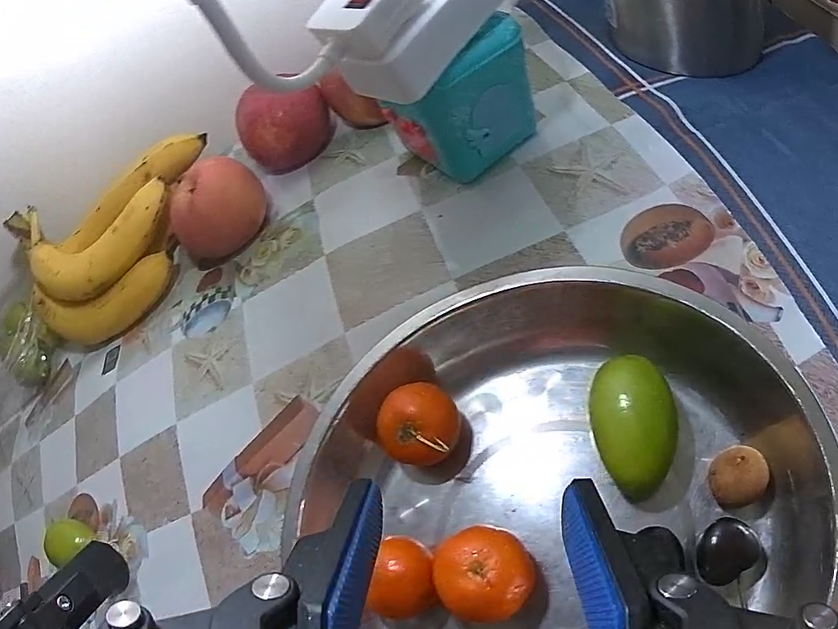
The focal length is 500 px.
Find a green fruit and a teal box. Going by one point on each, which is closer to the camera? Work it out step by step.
Green fruit: at (631, 401), depth ≈ 18.5 cm
Teal box: at (477, 113), depth ≈ 25.0 cm
Comparison: 18.5 < 25.0
Answer: green fruit
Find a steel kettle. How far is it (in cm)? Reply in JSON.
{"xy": [672, 10], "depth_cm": 25.1}
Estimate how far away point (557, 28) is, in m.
0.340
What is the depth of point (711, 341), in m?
0.192
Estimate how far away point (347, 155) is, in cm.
34.0
